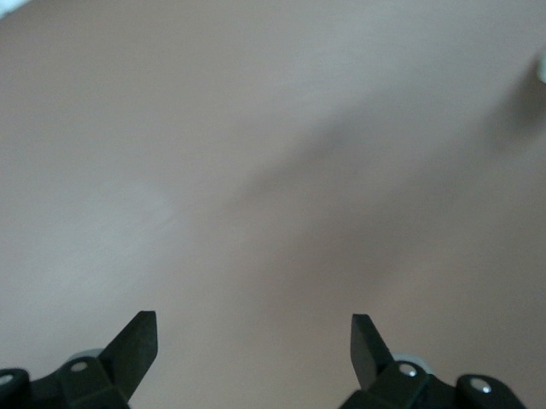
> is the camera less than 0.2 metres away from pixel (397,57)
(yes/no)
no
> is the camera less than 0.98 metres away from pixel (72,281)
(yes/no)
yes
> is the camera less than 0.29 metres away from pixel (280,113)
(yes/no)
no
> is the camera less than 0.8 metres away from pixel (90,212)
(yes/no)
yes
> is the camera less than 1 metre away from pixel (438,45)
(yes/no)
yes
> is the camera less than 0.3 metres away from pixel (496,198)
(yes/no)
no
